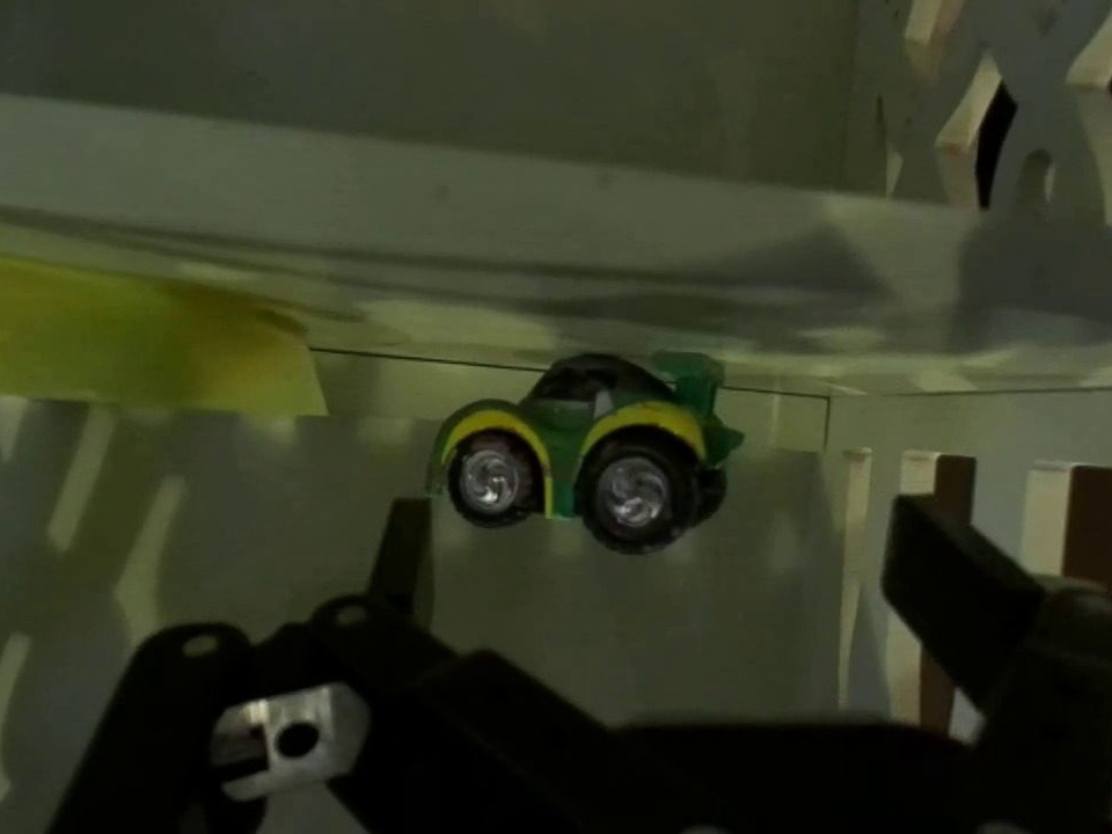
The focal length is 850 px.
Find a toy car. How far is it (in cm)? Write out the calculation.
Pixel: (572, 433)
Edges: (431, 453), (730, 453)
Span in pixels = 730 − 431 = 299 px
True span ≈ 7.7 cm
Distance from the camera = focal length × true span / span in pixels = 850 × 7.7 / 299 = 21.9 cm
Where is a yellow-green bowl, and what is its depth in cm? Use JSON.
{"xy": [23, 324], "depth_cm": 14.4}
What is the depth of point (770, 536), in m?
0.340
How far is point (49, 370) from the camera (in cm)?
14.4
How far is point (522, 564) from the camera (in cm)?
33.2
